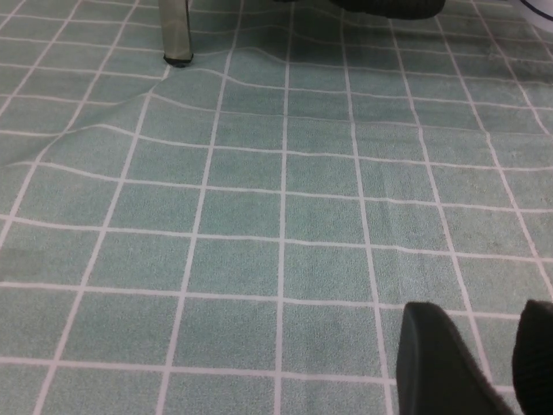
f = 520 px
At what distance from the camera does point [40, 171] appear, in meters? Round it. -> 0.33 meters
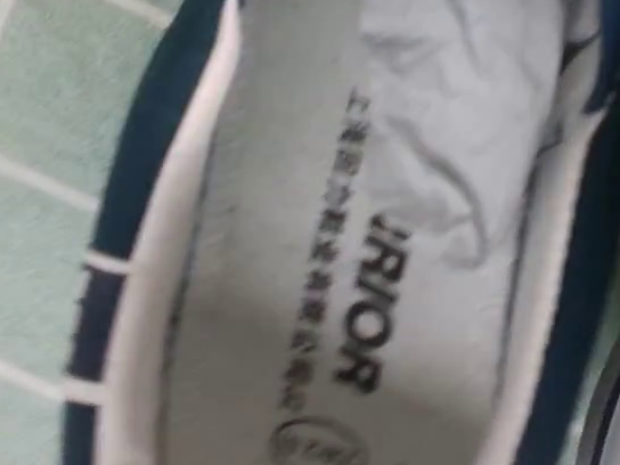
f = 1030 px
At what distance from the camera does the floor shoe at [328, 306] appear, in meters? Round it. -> 0.18 meters
